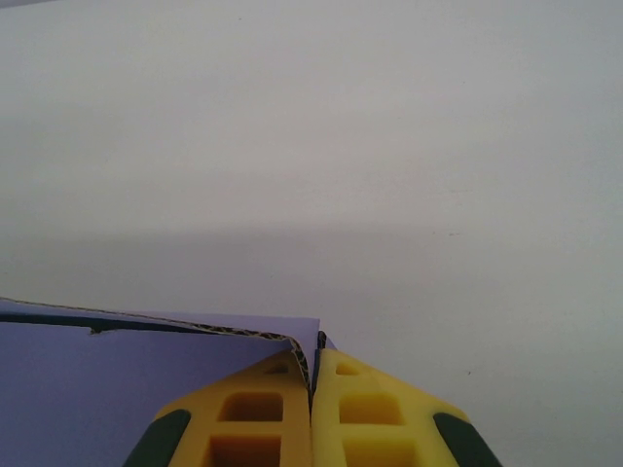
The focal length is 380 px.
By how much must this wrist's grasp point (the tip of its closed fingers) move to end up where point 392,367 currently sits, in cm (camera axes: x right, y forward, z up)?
(4.0, 10.4, -3.4)

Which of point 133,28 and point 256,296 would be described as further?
point 133,28

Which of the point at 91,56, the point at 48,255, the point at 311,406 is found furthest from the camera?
the point at 91,56

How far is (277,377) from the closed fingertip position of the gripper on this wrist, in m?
0.018

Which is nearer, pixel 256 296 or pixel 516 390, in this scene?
pixel 516 390

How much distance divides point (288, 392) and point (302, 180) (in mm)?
210

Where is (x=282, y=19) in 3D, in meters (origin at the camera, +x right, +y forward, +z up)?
(-0.031, 0.381, 0.215)

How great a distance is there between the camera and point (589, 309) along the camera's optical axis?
198 mm

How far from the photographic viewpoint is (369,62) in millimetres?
328

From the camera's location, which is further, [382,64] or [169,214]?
[382,64]

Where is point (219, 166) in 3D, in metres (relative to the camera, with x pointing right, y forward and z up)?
(-0.071, 0.288, 0.050)

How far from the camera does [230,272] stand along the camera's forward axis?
23.9 cm

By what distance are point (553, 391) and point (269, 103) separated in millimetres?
276

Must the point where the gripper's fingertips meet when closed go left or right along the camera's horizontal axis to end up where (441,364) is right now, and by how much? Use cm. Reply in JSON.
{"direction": "right", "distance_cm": 6.5}

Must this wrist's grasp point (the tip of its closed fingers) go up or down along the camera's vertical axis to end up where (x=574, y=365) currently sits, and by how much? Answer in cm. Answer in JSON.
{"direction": "down", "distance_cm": 3.0}

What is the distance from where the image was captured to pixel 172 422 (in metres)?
0.061

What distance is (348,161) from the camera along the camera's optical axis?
27.4 cm

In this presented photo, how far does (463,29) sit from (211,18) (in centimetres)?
25.5

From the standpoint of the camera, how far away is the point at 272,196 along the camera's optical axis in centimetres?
26.7

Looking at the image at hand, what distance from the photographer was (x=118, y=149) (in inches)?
12.38

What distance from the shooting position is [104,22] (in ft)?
1.410

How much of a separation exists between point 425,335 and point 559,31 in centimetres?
29.0

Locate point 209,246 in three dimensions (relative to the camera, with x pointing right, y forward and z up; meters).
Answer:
(-0.069, 0.252, -0.009)

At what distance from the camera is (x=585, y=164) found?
0.245 meters

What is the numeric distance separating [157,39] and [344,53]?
204mm

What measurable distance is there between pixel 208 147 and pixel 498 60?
9.64 inches

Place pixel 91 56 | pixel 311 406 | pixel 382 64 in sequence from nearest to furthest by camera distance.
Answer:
pixel 311 406
pixel 382 64
pixel 91 56
